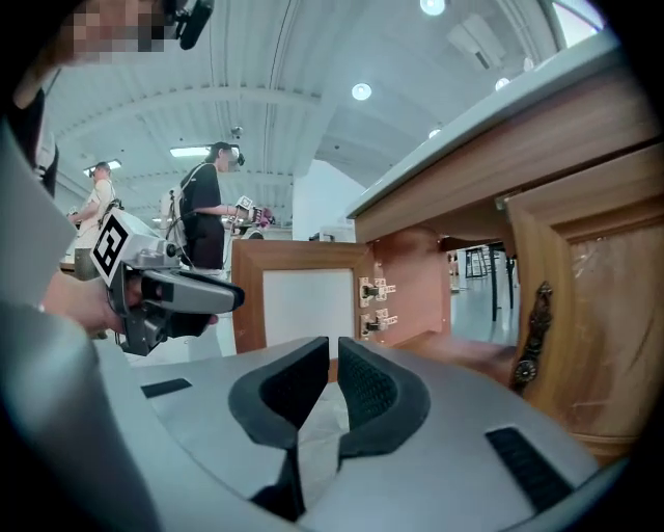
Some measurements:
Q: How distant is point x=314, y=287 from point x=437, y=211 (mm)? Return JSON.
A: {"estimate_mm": 233}
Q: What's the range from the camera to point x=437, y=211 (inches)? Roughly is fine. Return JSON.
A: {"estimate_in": 7}
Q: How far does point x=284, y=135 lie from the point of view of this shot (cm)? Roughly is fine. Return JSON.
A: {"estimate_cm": 222}
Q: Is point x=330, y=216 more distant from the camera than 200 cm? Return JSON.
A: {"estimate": true}
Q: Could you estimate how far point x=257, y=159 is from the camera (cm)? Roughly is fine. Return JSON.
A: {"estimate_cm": 269}
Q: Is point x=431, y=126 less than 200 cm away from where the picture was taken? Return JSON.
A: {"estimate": false}
